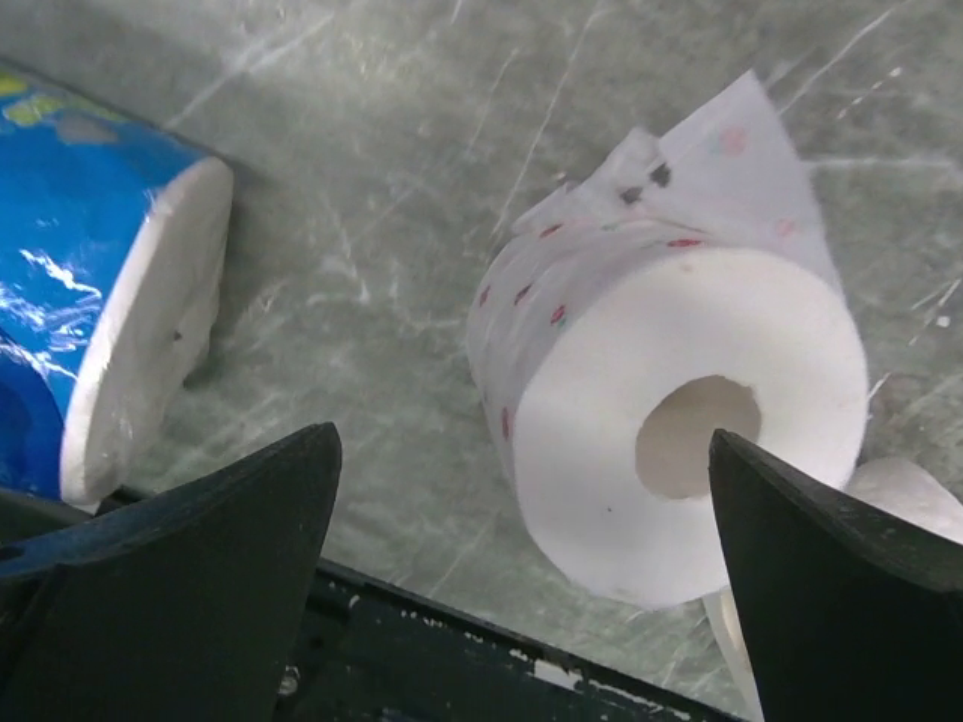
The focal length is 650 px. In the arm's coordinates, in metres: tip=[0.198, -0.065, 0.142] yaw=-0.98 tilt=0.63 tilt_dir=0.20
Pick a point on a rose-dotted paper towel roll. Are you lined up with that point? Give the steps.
Rose-dotted paper towel roll: pixel (664, 331)
Where the gripper would land if it went straight down: (499, 400)
Error right in the image ≈ 0.042 m
Error up in the image ≈ 0.019 m
Image right, in the arm's axes = (cos(yaw), sin(yaw)) = (cos(-0.98), sin(-0.98)) = (0.557, -0.830)
Image up, in the arm's axes = (-sin(yaw), cos(yaw)) = (0.830, 0.557)
Move = error right × image right + error up × image up = 0.042 × (0.557, -0.830) + 0.019 × (0.830, 0.557) = (0.039, -0.024) m
Goal = tip + move = (0.198, -0.065) + (0.039, -0.024) = (0.237, -0.089) m
Distance to move = √(0.039² + (-0.024)²) = 0.046 m
Lined up (within 0.02 m)? 0.046 ≥ 0.02, so no
